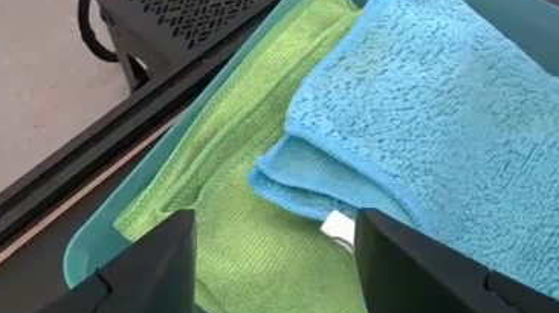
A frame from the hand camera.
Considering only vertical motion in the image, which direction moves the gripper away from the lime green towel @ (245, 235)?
up
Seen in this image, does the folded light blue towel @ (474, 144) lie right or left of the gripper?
right
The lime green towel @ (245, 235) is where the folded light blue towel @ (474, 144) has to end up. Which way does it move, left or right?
left
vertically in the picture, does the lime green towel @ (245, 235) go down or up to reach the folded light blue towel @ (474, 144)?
up
